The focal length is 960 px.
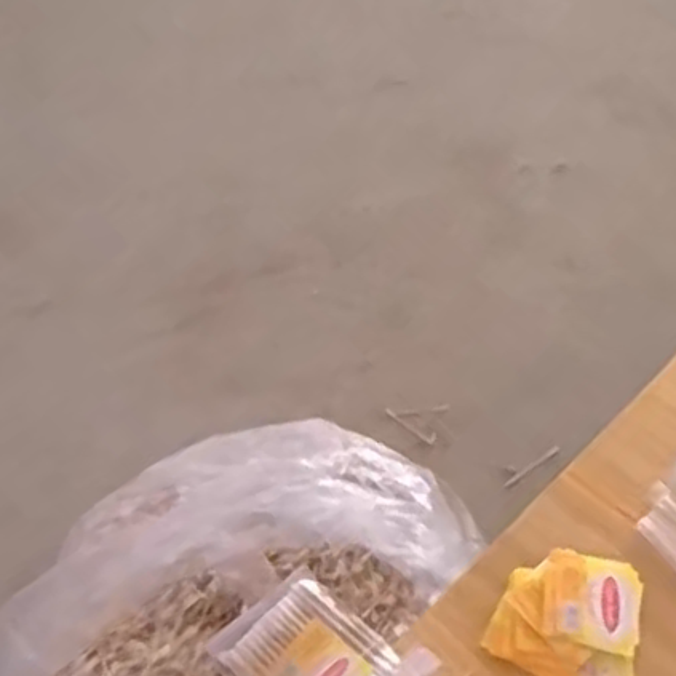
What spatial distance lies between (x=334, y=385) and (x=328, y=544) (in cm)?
33.2

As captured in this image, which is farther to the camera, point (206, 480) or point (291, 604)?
point (206, 480)

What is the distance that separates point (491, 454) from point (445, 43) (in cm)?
78.8

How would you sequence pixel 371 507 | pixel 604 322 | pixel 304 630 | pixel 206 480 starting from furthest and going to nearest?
pixel 604 322 → pixel 206 480 → pixel 371 507 → pixel 304 630

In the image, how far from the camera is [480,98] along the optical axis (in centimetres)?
150.0

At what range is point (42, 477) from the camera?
1.299 meters

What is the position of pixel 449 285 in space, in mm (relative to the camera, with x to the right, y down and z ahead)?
(145, -69, 1232)

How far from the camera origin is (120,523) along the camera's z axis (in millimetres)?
1012

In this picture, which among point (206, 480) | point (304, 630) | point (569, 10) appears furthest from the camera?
point (569, 10)

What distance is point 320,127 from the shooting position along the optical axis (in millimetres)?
1499

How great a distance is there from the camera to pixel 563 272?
4.078 ft

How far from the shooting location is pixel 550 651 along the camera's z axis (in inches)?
18.78

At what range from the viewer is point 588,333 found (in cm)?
121.4

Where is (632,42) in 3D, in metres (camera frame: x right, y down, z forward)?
(0.484, -0.486, 1.519)

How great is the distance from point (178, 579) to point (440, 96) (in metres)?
0.923

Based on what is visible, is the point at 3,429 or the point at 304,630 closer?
the point at 304,630

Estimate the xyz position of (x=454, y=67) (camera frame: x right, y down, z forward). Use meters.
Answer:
(0.192, -0.443, 1.533)

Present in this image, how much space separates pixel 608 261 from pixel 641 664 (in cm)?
84.4

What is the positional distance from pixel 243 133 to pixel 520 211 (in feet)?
1.582

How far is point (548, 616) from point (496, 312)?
76.7 cm

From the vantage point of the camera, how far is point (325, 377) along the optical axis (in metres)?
1.195

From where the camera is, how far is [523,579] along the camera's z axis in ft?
1.632

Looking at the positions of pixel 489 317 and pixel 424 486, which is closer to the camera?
pixel 424 486
